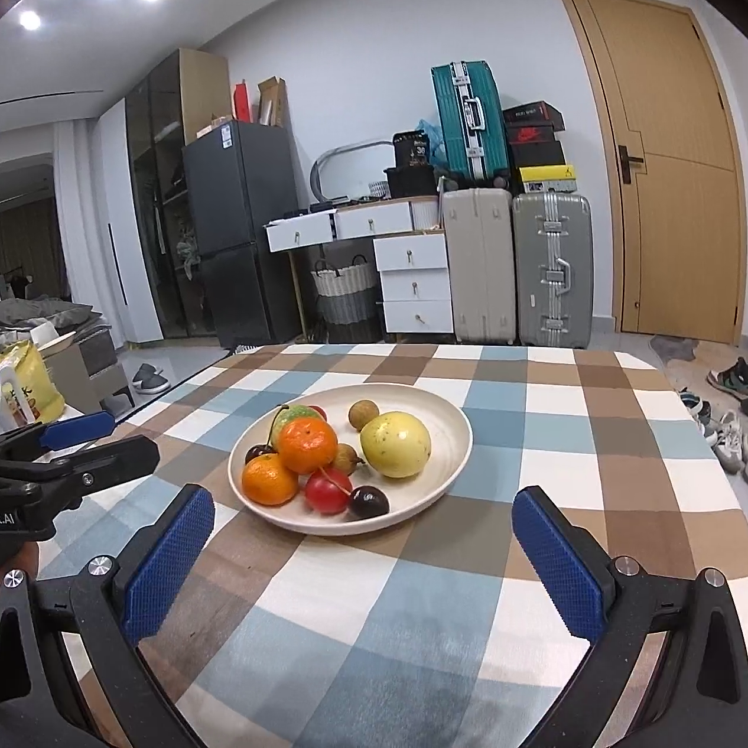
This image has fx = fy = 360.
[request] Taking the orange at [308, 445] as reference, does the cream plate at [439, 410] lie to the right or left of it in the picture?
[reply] right
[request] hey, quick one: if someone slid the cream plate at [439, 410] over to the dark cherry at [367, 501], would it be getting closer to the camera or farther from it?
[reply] closer
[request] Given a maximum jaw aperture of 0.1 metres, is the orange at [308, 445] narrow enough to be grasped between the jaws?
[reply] yes
